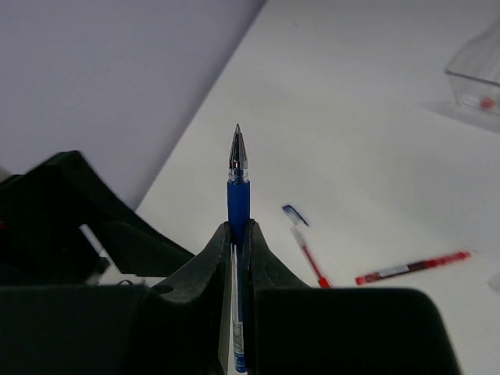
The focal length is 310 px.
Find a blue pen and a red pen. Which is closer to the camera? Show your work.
Blue pen: pixel (238, 183), depth ≈ 13.5 cm
Red pen: pixel (436, 262), depth ≈ 30.9 cm
Comparison: 13.5 < 30.9
Closer to the camera: blue pen
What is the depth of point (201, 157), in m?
0.61
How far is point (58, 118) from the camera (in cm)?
55.3
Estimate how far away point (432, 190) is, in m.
0.34
